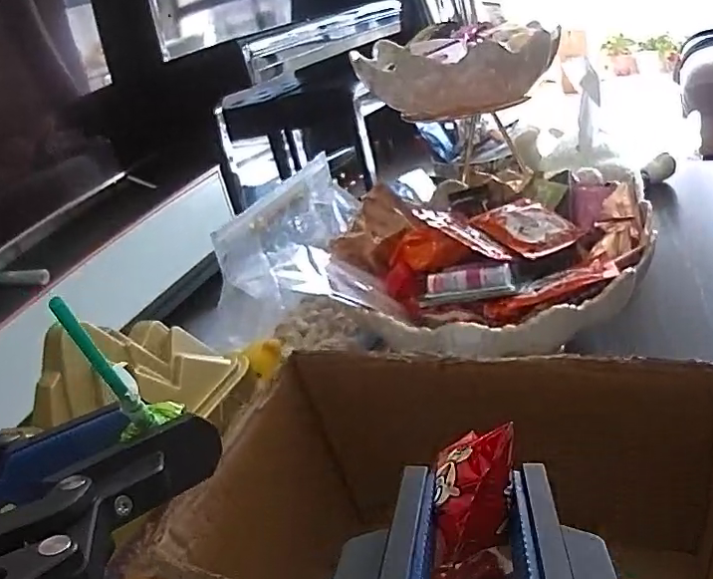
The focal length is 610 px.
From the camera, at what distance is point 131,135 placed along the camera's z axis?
1845mm

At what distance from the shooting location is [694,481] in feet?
0.878

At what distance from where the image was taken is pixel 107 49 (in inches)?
67.82

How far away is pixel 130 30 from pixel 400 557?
6.258ft

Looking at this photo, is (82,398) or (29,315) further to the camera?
(29,315)

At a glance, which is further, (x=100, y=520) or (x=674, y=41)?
(x=674, y=41)

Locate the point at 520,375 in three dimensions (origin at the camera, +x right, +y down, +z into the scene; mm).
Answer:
(77, 41, 282)

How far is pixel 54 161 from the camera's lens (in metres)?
1.626

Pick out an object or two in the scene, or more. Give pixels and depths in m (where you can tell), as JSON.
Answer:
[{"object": "red snack packet", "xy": [474, 484]}, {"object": "box", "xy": [623, 420], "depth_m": 0.268}, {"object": "lollipop stick", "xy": [96, 360]}]

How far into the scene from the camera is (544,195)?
555 mm

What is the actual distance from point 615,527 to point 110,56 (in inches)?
75.30

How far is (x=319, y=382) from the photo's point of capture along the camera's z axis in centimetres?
34.5

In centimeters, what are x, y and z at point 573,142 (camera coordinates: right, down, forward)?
(26.9, -19.0, 72.8)

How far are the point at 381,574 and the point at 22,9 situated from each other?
1872mm

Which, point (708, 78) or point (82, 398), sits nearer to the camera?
point (82, 398)

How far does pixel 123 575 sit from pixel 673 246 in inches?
24.93

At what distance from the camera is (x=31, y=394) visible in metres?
1.213

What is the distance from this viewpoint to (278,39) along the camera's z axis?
169.5 centimetres
